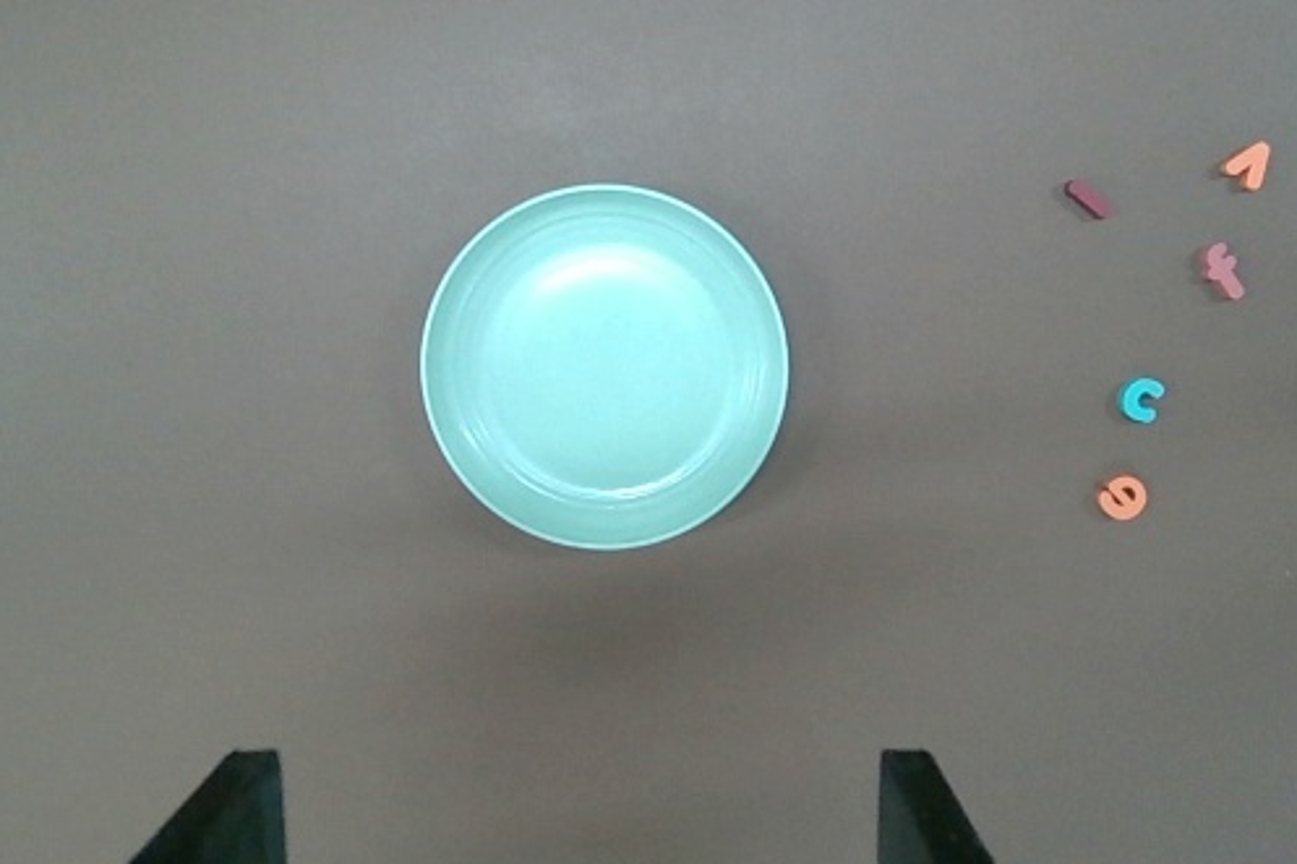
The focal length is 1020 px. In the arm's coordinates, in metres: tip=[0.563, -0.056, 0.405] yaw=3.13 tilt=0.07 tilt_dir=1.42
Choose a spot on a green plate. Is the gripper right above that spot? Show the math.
Green plate: at (601, 358)
Going straight down, the gripper lands at: (636, 387)
Error right in the picture ≈ -0.019 m
Error up in the picture ≈ 0.017 m
Picture right, in the arm's axes = (cos(yaw), sin(yaw)) = (cos(3.13), sin(3.13)) = (-1.000, 0.012)
Picture up, in the arm's axes = (-sin(yaw), cos(yaw)) = (-0.012, -1.000)
Move = error right × picture right + error up × picture up = -0.019 × (-1.000, 0.012) + 0.017 × (-0.012, -1.000) = (0.019, -0.017) m
New position = tip + move = (0.563, -0.056) + (0.019, -0.017) = (0.582, -0.073) m
Distance to move = √(0.019² + (-0.017)²) = 0.025 m
Lined up (within 0.02 m)? 0.025 ≥ 0.02, so no
